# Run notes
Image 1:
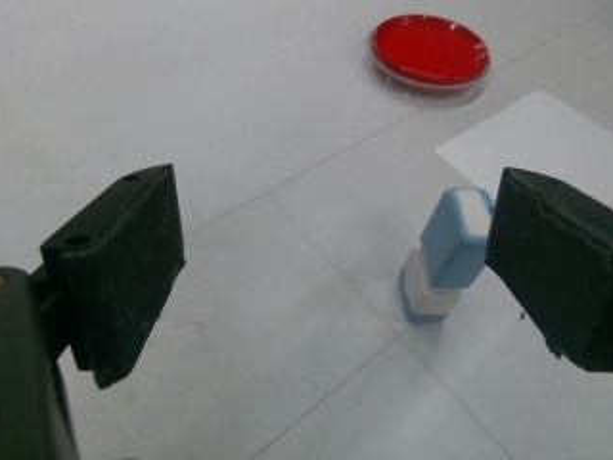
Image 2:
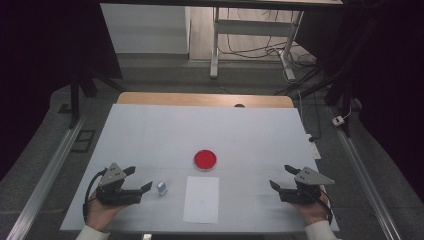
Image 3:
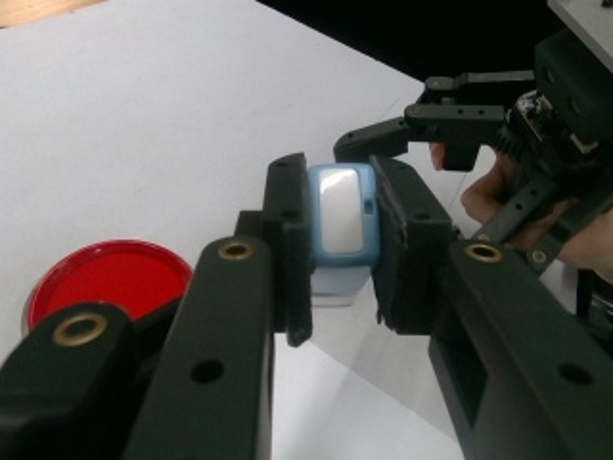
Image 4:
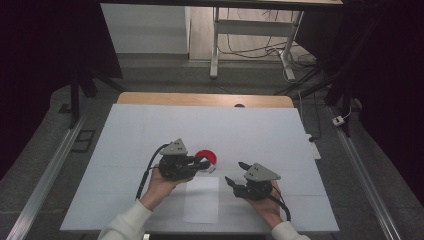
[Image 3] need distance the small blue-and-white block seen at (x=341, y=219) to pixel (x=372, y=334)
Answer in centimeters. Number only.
15.1

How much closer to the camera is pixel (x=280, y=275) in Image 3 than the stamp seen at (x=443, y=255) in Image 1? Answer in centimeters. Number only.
4.9

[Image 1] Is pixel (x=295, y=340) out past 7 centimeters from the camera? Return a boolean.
True

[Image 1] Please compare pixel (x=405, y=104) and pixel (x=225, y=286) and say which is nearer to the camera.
pixel (x=225, y=286)

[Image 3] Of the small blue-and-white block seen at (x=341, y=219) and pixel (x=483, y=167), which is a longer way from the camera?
pixel (x=483, y=167)

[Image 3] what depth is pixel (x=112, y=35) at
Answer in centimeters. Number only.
37.3

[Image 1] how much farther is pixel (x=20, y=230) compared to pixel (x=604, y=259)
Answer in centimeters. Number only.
11.4

